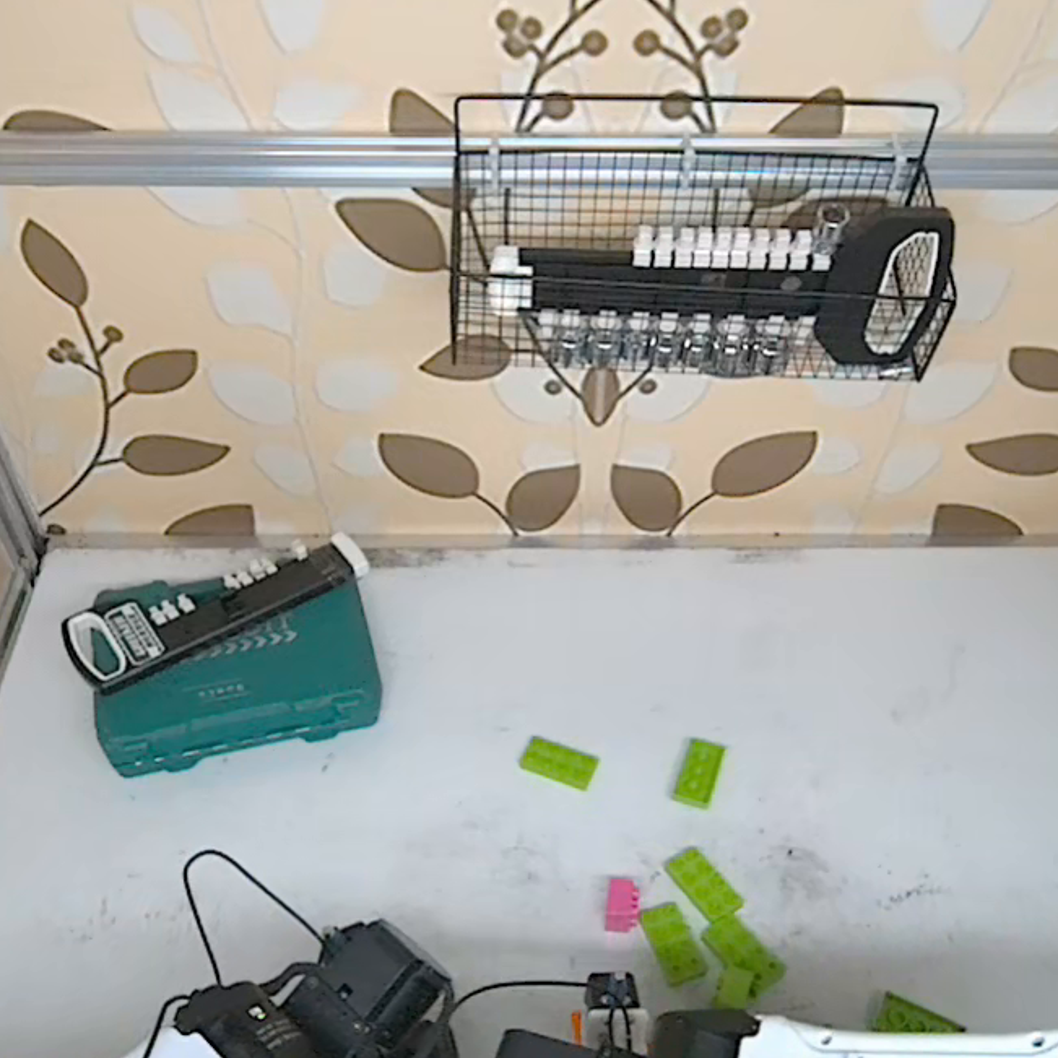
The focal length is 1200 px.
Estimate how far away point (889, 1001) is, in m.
0.91
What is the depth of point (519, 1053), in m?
0.63
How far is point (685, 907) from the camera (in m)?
0.97
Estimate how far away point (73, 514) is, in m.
1.24
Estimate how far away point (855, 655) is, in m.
1.12
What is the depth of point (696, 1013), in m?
0.61
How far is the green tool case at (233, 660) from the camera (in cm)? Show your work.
Real span ≈ 24.8 cm
Edges: (96, 692), (370, 629)
Span in the image = √((370 − 96)² + (692 − 629)²) = 281 px
Distance from the camera = focal length × real span ÷ span in the image = 1200 × 24.8 ÷ 281 = 105.9 cm
